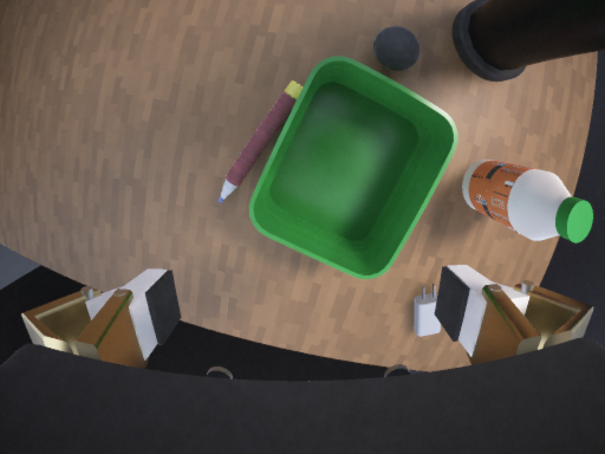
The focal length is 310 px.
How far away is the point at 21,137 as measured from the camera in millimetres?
289

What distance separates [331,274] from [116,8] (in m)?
0.40

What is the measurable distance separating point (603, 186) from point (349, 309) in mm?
1421

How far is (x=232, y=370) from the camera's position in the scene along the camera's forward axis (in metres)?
0.64

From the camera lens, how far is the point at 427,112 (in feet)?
0.69

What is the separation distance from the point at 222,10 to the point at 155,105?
0.397 feet

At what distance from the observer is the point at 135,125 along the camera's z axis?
0.28 meters

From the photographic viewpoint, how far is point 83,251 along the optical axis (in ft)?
1.08

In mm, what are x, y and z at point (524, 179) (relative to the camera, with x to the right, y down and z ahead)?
(171, -37, 193)

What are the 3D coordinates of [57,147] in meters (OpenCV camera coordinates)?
(-0.309, -0.101, 0.292)

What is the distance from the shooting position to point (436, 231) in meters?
0.30

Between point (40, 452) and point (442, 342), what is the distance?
0.40m

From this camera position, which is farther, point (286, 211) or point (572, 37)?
point (286, 211)

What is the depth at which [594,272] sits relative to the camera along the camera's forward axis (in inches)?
39.46

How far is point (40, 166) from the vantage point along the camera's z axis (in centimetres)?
30.0

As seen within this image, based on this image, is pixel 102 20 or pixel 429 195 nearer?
pixel 429 195

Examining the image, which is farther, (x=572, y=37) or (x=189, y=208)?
(x=189, y=208)
